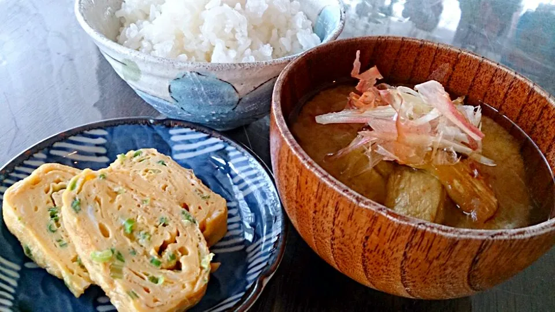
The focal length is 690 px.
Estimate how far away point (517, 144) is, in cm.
25.7
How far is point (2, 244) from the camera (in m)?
0.26
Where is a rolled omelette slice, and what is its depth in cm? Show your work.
Pixel: (179, 189)
Edges: (129, 151), (226, 226)
Apparent size = √((226 - 129)² + (226 - 151)²) = 123 px
True size ≈ 5.0 cm
Distance = focal length · true size / apparent size = 690 · 5.0 / 123 = 28.0 cm
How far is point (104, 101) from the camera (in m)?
0.35
